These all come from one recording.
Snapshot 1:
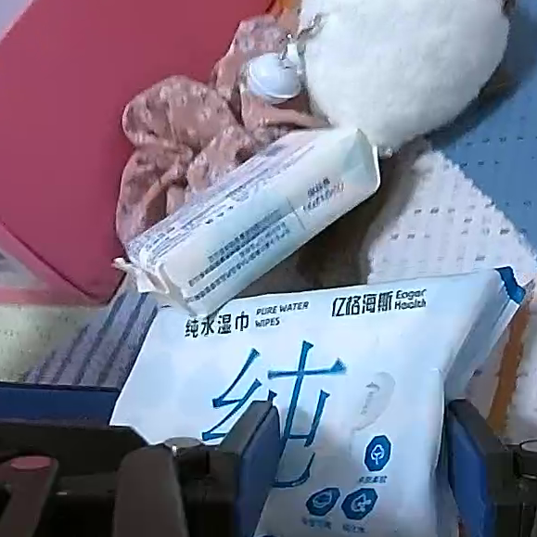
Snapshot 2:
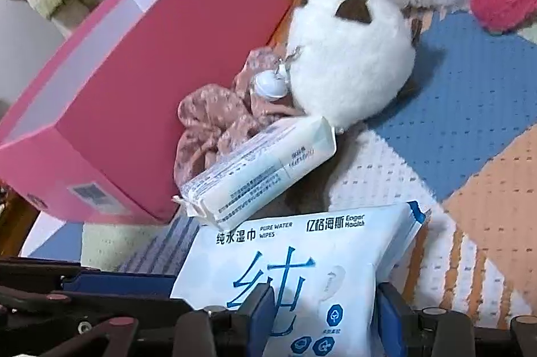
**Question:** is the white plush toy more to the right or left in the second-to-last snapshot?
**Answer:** right

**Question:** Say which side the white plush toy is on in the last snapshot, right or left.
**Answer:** right

